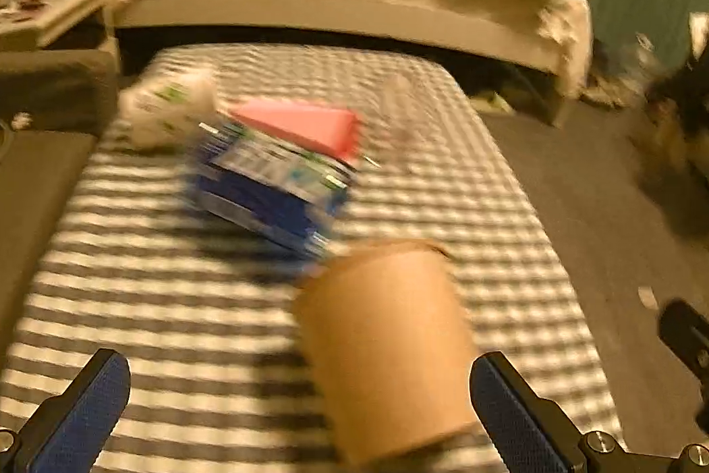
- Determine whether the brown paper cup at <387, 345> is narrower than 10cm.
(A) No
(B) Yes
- (B)
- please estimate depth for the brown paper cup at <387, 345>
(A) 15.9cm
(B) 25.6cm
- (A)
